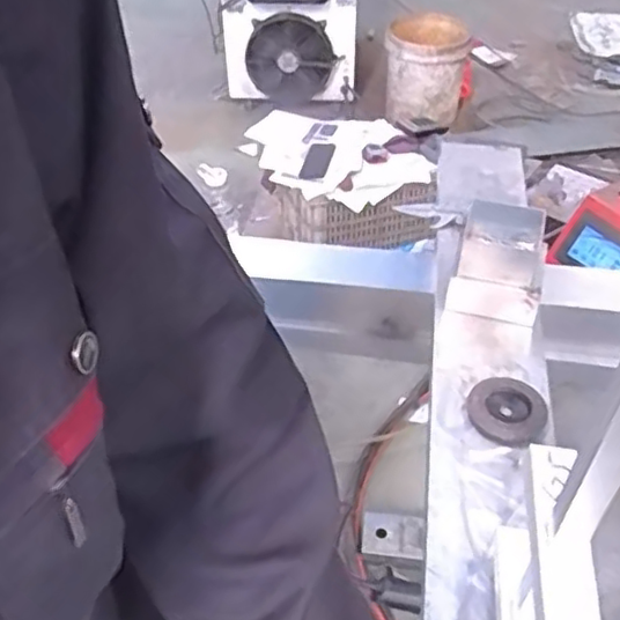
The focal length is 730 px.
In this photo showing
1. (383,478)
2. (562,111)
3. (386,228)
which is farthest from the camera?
(562,111)

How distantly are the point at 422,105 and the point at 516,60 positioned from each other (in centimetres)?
46.9

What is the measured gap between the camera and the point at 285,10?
2.363 metres

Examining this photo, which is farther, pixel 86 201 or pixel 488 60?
pixel 488 60

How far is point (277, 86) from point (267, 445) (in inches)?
86.14

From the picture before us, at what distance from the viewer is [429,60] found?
2.195 m

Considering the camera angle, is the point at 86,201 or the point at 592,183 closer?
the point at 86,201

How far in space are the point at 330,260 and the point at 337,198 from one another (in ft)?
2.235

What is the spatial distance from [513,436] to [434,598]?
0.726 ft

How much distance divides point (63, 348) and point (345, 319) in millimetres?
959

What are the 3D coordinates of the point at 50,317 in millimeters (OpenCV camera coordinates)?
(-89, 3, 248)

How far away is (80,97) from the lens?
27.5cm

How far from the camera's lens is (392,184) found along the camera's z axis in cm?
188.2

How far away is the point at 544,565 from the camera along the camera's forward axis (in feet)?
1.839

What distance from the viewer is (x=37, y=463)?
0.813 ft

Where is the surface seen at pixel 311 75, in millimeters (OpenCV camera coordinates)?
(6, -775, 2419)

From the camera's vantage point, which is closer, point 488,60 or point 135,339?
point 135,339

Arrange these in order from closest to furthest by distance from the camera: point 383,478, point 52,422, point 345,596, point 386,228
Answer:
point 52,422 → point 345,596 → point 383,478 → point 386,228

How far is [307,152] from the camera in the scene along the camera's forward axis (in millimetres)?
2011

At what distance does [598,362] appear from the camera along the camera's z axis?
1.134m

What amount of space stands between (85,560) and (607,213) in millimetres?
1596

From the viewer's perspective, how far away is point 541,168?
2.117 meters

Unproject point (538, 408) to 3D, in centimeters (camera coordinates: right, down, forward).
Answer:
(27.5, 11.9, 88.0)
